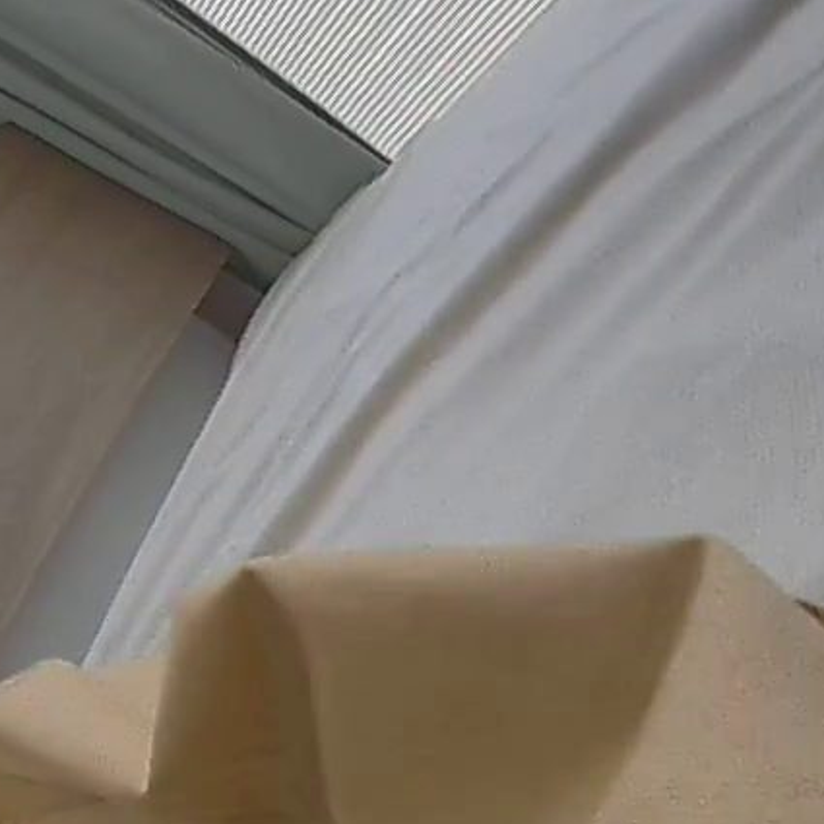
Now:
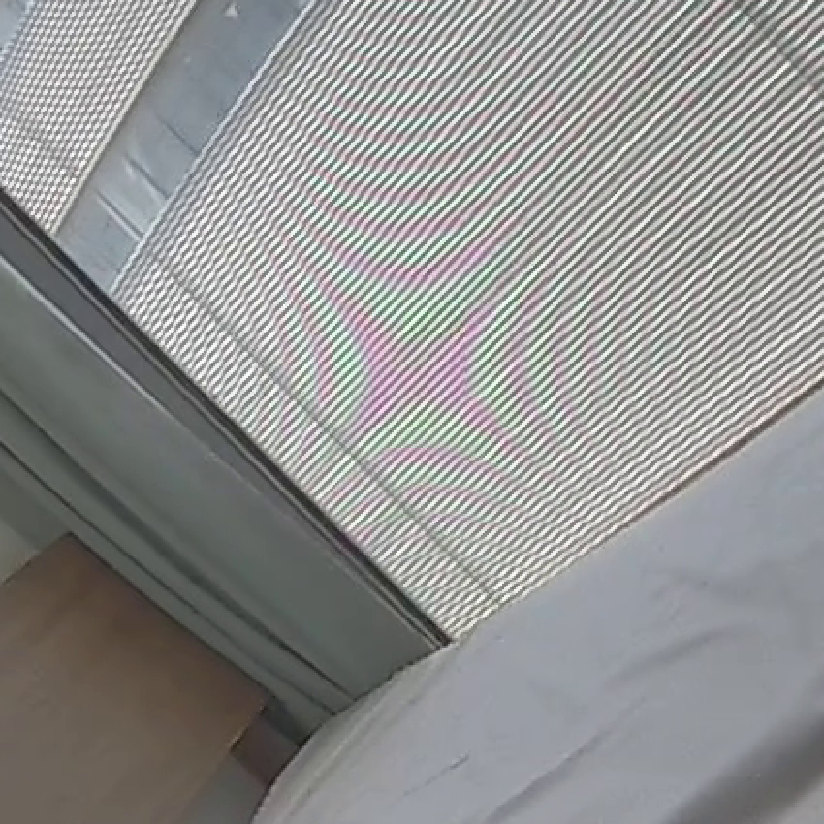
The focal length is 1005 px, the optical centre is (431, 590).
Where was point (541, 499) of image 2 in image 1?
[476, 3]
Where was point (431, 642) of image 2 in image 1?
[380, 166]
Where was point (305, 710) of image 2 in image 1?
[267, 256]
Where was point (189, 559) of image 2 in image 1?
[129, 119]
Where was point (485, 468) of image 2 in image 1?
out of view
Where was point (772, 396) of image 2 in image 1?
out of view
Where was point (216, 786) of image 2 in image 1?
[190, 339]
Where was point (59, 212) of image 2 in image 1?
out of view
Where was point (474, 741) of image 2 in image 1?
[435, 196]
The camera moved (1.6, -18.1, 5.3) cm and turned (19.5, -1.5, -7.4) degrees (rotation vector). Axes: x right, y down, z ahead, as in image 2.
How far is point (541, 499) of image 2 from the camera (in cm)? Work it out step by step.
In image 1: (476, 3)
Lens distortion: too large to triangulate
Depth by eye ~ 130.2 cm
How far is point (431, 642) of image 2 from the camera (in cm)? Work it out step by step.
In image 1: (380, 166)
Lens distortion: too large to triangulate
Depth by eye ~ 136.0 cm
